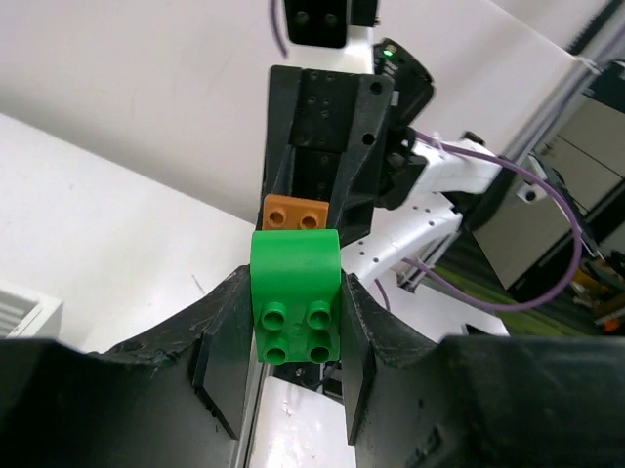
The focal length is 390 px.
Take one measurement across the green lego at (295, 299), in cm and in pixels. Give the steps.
Real span ≈ 4.9 cm
Endpoints: (294, 231), (297, 361)
Span in the image = √((297 − 294)² + (361 − 231)²) = 130 px
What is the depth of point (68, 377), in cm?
4.1
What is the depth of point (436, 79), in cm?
67.4
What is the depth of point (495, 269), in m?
3.571
